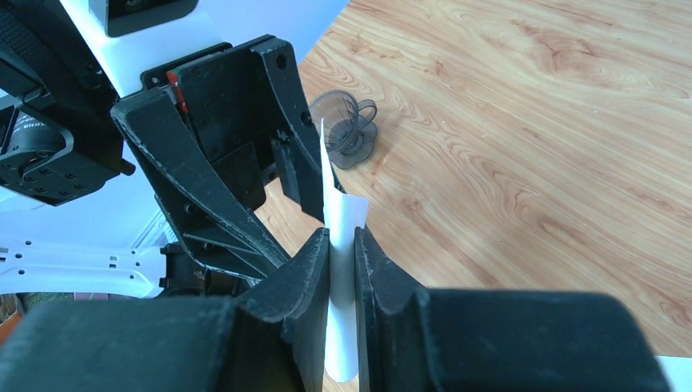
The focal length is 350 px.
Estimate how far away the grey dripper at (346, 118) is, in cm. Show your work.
True size ~ 11.7 cm
Endpoints: (335, 90), (364, 160)
Apparent size = sqrt((364 - 335)**2 + (160 - 90)**2) = 76 px
Distance from the camera = focal length * true size / apparent size = 350 * 11.7 / 76 = 53.9 cm
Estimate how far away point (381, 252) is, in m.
0.111
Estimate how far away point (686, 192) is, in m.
0.348
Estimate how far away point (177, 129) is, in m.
0.149
